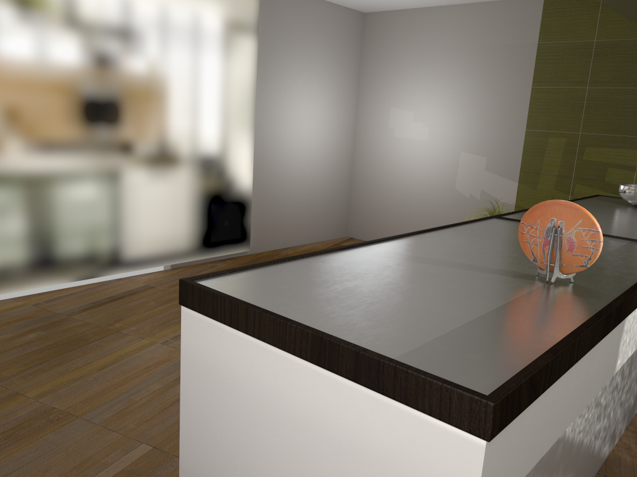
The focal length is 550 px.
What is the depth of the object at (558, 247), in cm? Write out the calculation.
Edge pixels: (562, 225), (545, 275)
Actual span ≈ 12.1 cm
Apparent span = √((562 − 545)² + (275 − 225)²) = 53 px
Distance from the camera = focal length × actual span ÷ apparent span = 550 × 12.1 ÷ 53 = 125.6 cm
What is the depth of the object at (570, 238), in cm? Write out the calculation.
Edge pixels: (518, 239), (603, 239)
Actual span ≈ 19.4 cm
Apparent span = 603 − 518 = 85 px
Distance from the camera = focal length × actual span ÷ apparent span = 550 × 19.4 ÷ 85 = 125.5 cm
